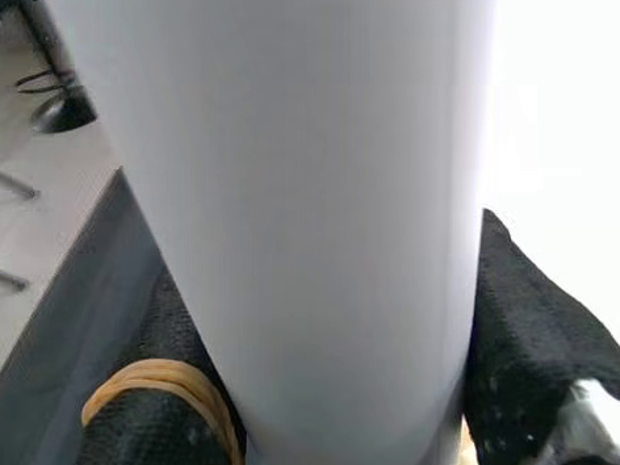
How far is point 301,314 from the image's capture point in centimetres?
5.8

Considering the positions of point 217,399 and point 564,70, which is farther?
point 564,70

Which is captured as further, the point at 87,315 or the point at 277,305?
the point at 87,315

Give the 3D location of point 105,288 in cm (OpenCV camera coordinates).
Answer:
(-13.7, 3.8, 35.1)

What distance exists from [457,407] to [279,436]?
24 mm

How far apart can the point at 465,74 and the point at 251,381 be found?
0.130ft

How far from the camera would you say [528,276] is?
6.9cm

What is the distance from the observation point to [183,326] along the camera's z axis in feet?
0.220

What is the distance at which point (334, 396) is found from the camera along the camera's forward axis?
59 mm

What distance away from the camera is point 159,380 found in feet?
0.196

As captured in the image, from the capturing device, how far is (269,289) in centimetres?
5.9

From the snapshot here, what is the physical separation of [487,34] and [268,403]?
0.150 ft

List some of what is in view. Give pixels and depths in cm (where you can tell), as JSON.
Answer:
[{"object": "rubber band", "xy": [162, 386]}, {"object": "leg", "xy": [298, 180], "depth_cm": 5.4}]

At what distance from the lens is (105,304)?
13.38 inches

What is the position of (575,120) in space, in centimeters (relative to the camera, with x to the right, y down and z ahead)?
(18.5, -7.8, 37.8)

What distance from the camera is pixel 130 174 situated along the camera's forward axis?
6.0 cm
